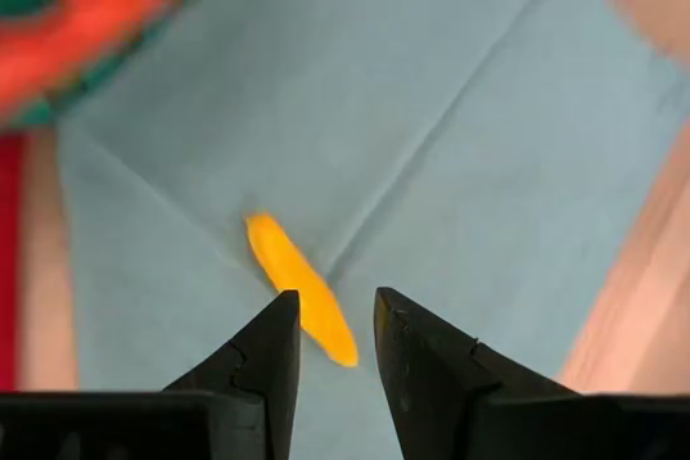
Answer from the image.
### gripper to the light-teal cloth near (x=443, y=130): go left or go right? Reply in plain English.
right

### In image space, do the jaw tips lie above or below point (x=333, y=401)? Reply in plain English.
In the 2D image, the jaw tips are above point (x=333, y=401).

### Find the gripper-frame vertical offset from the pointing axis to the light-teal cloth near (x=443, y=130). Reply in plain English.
1.4 inches up relative to the gripper axis.

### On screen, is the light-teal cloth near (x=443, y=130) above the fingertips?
Yes.

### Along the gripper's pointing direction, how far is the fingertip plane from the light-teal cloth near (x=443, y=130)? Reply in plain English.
4.2 inches from the fingertips.

